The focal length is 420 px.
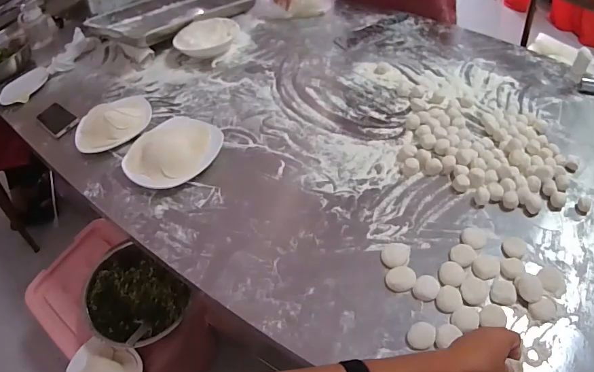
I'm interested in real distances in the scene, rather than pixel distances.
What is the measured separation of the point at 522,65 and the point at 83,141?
1.03 meters

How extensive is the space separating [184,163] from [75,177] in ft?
0.82

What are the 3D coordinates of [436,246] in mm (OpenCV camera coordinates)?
(198, 86, 562)

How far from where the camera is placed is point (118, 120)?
784 millimetres

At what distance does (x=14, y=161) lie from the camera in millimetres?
1200

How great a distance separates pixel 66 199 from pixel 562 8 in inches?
115.94

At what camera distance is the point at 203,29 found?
1003 millimetres

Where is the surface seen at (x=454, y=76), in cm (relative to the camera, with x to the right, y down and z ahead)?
(34.8, -24.7, 86.1)

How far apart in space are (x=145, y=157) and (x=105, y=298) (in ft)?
1.15

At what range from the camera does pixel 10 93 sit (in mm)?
970

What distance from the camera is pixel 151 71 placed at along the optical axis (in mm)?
981

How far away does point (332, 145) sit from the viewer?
72.7 cm

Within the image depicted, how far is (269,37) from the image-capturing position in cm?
105.5

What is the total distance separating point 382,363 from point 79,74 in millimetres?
1081

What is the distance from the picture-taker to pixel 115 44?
1.14 metres

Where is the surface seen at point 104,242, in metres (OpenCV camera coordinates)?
(-0.498, 0.139, 0.982)

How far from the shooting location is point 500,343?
36.7 centimetres
